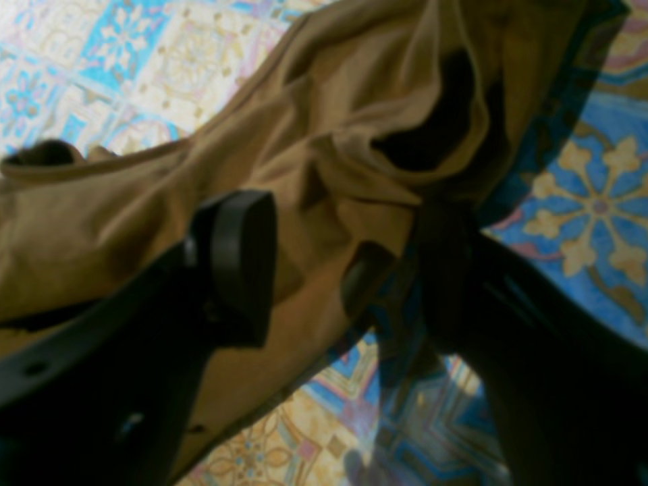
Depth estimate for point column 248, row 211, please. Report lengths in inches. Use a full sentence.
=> Point column 248, row 211 is at a depth of 3.5 in.
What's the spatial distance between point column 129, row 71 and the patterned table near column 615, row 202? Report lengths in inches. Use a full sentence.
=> The patterned table near column 615, row 202 lies at a distance from point column 129, row 71 of about 12.6 in.
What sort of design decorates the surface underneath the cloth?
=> It has a colorful tile-like pattern with floral and geometric motifs.
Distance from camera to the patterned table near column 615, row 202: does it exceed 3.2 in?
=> Yes.
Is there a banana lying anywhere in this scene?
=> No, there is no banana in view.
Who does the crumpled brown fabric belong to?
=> The photo doesn't show who owns it, so I can't tell.
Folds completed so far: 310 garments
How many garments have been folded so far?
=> So far, 310 garments have been folded.
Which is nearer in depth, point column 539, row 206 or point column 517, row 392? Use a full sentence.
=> Comparing how far point column 539, row 206 and point column 517, row 392 are from the camera, the nearer is point column 517, row 392.
